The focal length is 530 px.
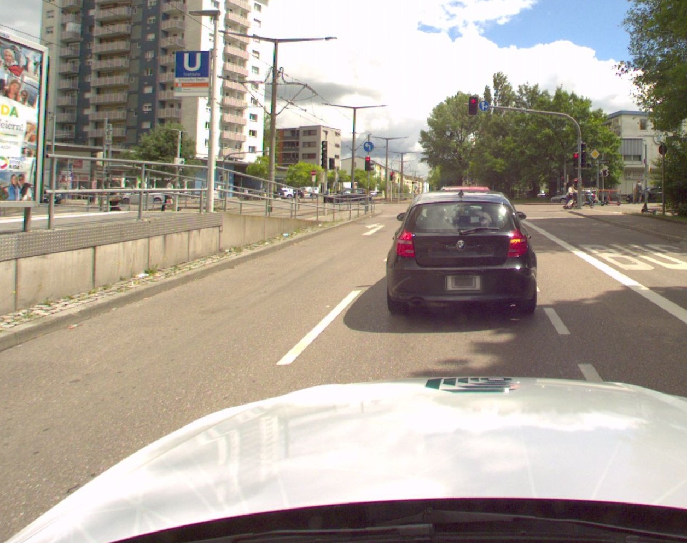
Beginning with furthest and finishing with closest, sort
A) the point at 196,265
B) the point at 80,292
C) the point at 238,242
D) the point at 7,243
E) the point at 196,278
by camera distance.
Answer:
the point at 238,242 > the point at 196,265 > the point at 196,278 > the point at 80,292 > the point at 7,243

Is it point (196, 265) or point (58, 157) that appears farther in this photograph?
point (196, 265)

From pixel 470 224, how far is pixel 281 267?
5.20m

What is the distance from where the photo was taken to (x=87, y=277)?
7.93m

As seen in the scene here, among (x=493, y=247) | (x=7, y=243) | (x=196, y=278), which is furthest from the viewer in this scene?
(x=196, y=278)

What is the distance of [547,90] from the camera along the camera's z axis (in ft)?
217

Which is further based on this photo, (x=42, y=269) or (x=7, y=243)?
(x=42, y=269)

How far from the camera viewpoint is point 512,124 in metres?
63.4

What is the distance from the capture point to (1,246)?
658 centimetres

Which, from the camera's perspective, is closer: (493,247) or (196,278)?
(493,247)

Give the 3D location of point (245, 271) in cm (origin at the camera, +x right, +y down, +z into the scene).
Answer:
(-158, -5, 998)

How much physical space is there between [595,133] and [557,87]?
16954 millimetres

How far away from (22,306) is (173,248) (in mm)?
3089

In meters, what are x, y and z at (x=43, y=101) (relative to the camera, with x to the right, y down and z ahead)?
(-3.39, -2.01, 6.88)

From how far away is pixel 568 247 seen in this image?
11668 mm

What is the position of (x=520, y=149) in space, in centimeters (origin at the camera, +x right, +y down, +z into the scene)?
(2065, -1379, 5800)

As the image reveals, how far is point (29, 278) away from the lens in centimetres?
699

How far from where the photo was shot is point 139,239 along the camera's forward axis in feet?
29.4

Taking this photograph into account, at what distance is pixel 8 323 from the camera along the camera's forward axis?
6.37 m

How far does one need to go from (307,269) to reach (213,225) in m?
2.39

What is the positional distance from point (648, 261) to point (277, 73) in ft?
82.2

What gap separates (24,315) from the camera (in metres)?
6.74

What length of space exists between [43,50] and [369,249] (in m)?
7.27
